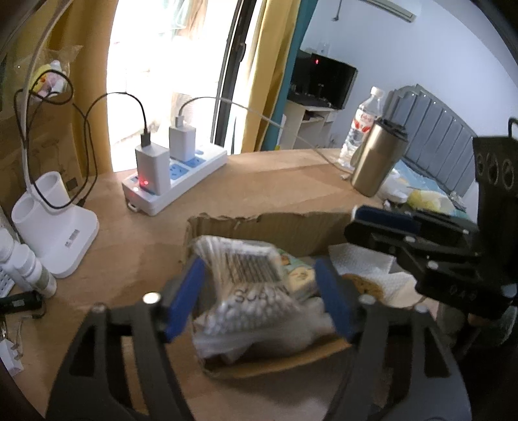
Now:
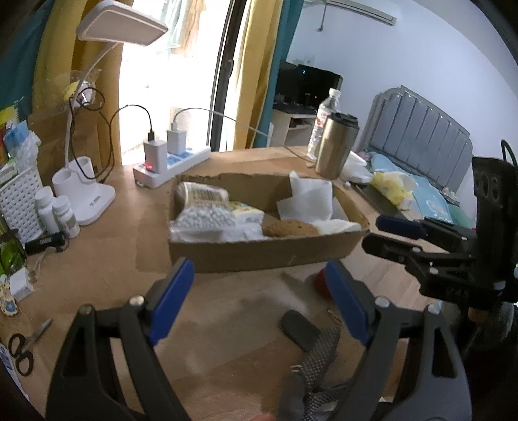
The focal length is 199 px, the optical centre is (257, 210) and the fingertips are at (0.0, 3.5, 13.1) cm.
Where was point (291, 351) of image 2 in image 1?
out of view
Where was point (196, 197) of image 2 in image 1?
[234, 274]
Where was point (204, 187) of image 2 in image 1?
[241, 246]
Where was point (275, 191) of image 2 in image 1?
[329, 231]
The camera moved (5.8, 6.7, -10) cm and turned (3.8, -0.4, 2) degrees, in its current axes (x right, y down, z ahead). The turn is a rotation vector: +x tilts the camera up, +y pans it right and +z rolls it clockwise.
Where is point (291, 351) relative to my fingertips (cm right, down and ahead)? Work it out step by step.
In image 1: out of view, so can't triangulate
Estimated depth ≈ 16.7 cm
Right of the camera ≈ 3.6 cm
Down from the camera ≈ 14.8 cm
Offset = (right, down, depth) − fingertips = (3.6, 14.8, 16.7) − (0.0, 3.5, 13.1) = (3.6, 11.3, 3.6) cm
Between the fingers? no
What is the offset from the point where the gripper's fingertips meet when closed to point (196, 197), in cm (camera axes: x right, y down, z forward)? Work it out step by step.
In image 1: (234, 274)
Lens distortion: small
Without the rotation = (234, 274) rotated by (-3.8, 0.4, -2) degrees = (237, 290)
Parallax in y = 290 − 197 = 93 px
Pixels from centre = 290 − 210 = 80 px
Depth = (focal length × move down − pixels from centre × move ahead) / parallax = (199 × 6.7 − 80 × (-10)) / 93 = (1333.3 − (-800)) / 93 = 2133.3 / 93 = 22.9 cm
Right of the camera ≈ -7.2 cm
Down from the camera ≈ -1.5 cm
Offset = (right, down, depth) − fingertips = (-7.2, -1.5, 22.9) − (0.0, 3.5, 13.1) = (-7.2, -5.0, 9.8) cm
Between the fingers? no
